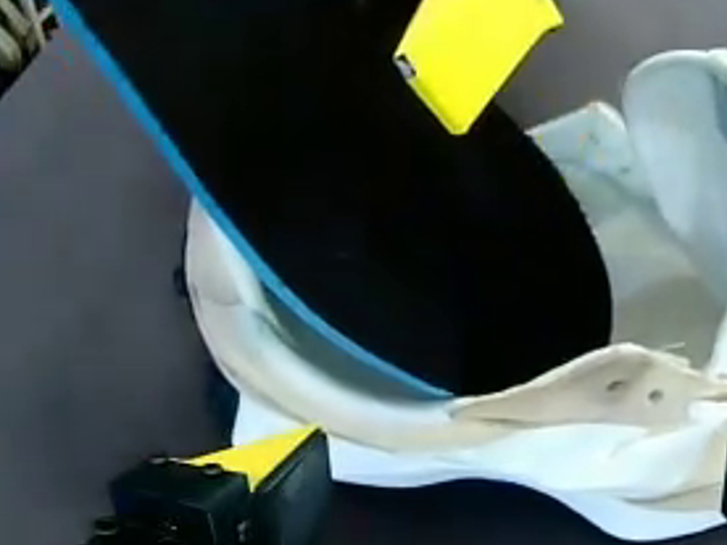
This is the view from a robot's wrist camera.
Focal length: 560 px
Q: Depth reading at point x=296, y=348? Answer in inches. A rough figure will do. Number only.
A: 6
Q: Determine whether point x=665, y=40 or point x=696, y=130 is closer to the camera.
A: point x=696, y=130
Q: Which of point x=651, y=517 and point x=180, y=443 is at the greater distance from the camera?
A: point x=180, y=443
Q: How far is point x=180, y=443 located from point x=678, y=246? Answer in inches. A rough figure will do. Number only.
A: 8
